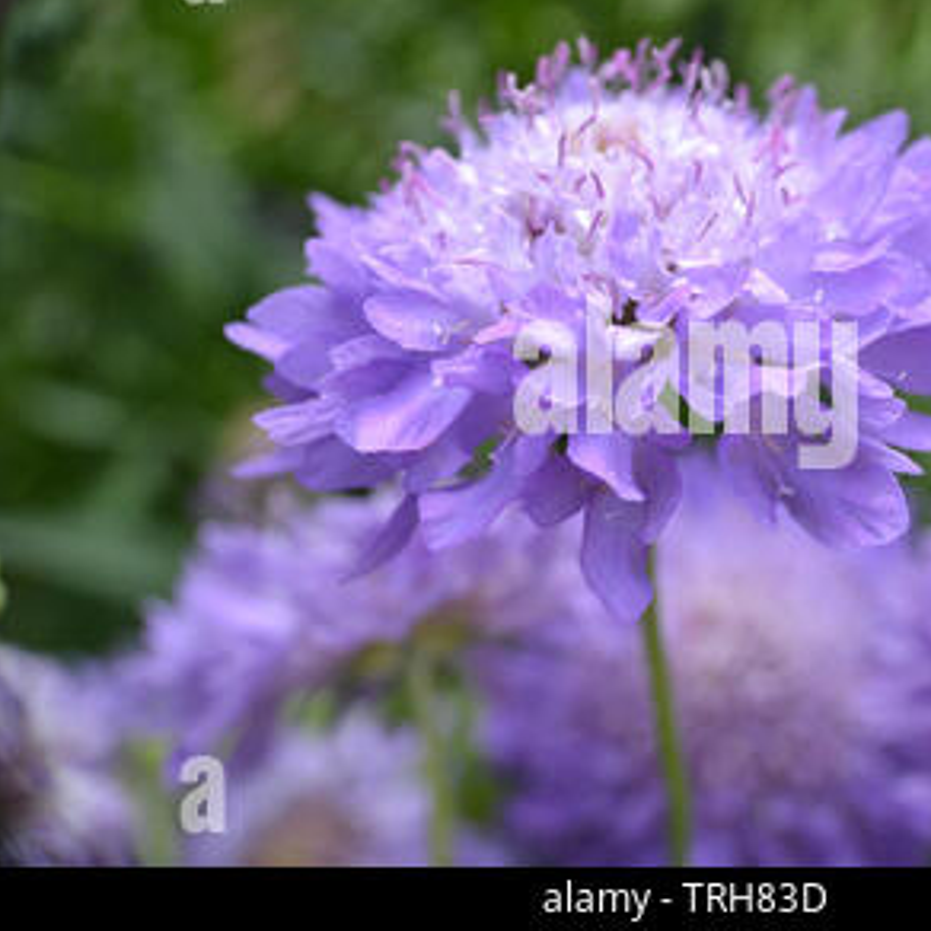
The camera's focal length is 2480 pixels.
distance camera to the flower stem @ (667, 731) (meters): 0.19
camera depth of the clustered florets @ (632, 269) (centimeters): 17
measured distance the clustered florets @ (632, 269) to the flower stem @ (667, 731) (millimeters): 38
